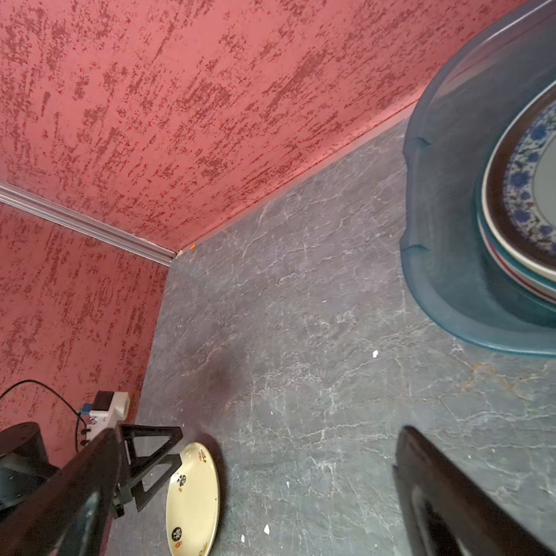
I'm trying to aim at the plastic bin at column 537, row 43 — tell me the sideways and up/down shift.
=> The in-plane displacement between the gripper axis and the plastic bin amounts to 0.231 m right and 0.127 m up.
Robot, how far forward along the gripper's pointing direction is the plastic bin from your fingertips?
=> The forward distance from the fingertips along the gripper's axis to the plastic bin is 0.233 m.
